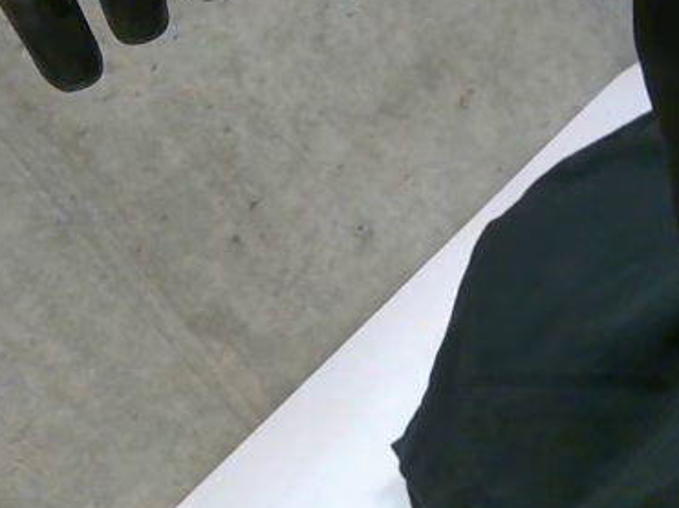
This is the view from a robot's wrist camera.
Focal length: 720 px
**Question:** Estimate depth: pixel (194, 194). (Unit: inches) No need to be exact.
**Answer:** 27 in.

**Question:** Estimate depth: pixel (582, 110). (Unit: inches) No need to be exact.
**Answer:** 35 in.

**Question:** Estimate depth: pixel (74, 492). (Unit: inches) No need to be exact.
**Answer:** 25 in.

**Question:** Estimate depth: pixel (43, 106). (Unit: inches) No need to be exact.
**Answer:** 25 in.

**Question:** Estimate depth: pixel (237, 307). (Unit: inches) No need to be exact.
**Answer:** 28 in.

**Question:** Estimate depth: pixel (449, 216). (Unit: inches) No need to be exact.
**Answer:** 32 in.

